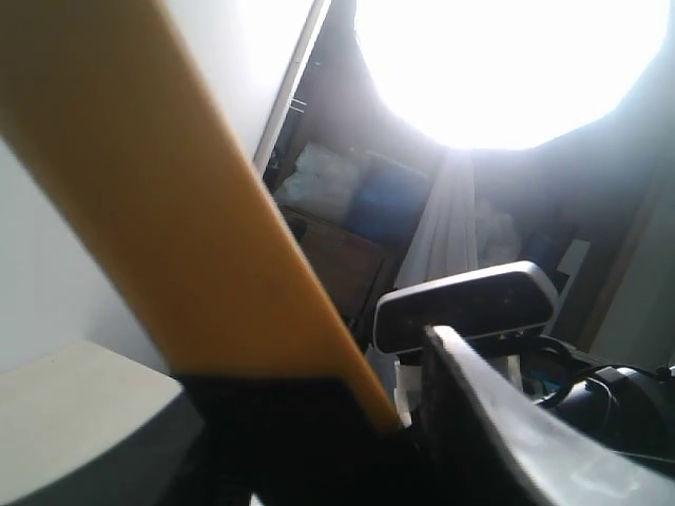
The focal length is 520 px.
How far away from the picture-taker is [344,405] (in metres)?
0.081

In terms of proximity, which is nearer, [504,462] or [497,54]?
[504,462]

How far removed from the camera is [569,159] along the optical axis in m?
3.302

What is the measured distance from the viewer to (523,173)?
3326 millimetres

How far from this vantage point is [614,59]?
131.5cm

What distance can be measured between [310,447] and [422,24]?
1426 millimetres

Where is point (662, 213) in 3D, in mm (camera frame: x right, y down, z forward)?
(1957, -96, 3140)

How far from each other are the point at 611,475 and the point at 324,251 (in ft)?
11.016

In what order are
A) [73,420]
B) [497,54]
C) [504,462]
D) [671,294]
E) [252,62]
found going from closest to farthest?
[504,462] → [73,420] → [252,62] → [497,54] → [671,294]

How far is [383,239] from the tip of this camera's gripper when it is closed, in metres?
3.216

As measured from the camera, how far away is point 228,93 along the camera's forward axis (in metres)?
1.081

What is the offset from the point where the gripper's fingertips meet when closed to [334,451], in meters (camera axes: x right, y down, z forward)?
(-0.002, 0.004, -0.036)

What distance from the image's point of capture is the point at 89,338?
2.928ft

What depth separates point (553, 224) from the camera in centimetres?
332.7

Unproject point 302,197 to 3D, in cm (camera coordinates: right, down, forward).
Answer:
(-22.3, -21.1, 342.5)

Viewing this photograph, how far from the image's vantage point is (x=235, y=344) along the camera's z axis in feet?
0.249

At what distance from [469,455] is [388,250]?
10.688 feet

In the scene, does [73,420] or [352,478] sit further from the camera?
[73,420]

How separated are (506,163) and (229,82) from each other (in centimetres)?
260.0

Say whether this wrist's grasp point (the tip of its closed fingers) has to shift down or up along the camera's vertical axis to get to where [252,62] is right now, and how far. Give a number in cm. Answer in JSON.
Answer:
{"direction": "up", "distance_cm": 39.9}

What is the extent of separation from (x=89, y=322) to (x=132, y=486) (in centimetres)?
90.3

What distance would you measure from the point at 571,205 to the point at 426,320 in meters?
3.404

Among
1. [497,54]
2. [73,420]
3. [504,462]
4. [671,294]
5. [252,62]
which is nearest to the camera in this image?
[504,462]

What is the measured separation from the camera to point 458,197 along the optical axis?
2.221 m

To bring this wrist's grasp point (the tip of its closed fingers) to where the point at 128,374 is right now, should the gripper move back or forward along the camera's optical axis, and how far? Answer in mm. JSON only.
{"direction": "forward", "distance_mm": 693}

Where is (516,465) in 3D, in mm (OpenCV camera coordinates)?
(22, 29, 65)
